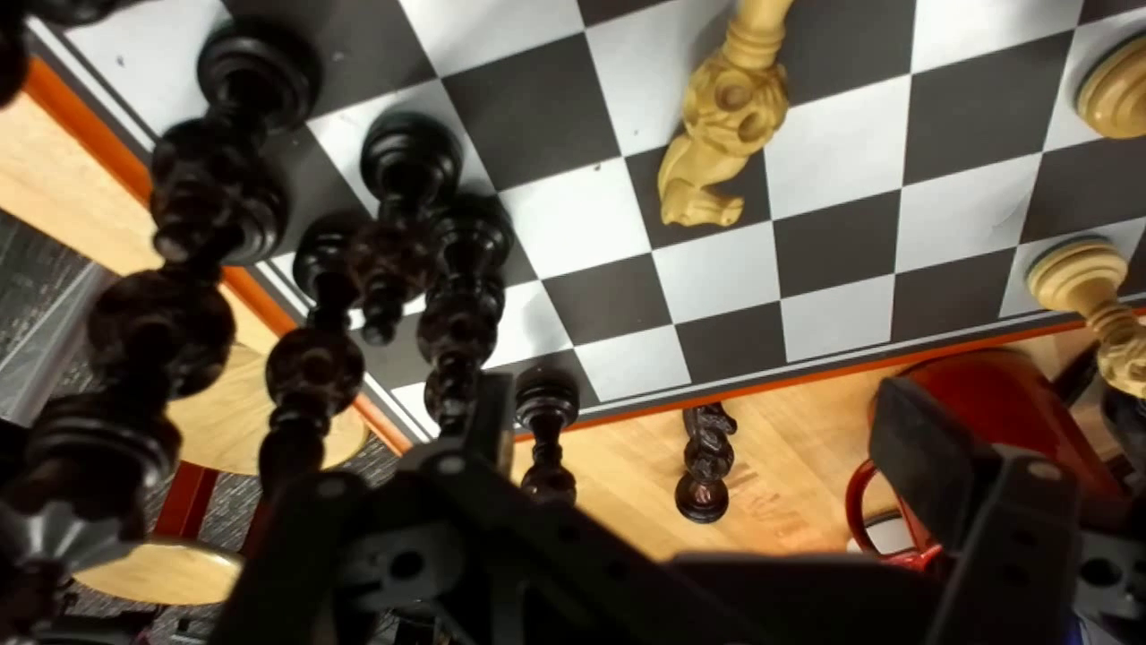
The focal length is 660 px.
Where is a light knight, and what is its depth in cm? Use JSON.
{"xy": [730, 117], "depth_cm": 15.3}
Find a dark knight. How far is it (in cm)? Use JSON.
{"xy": [707, 458], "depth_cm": 32.4}
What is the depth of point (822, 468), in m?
0.38
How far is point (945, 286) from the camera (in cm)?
23.7
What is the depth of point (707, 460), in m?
0.33
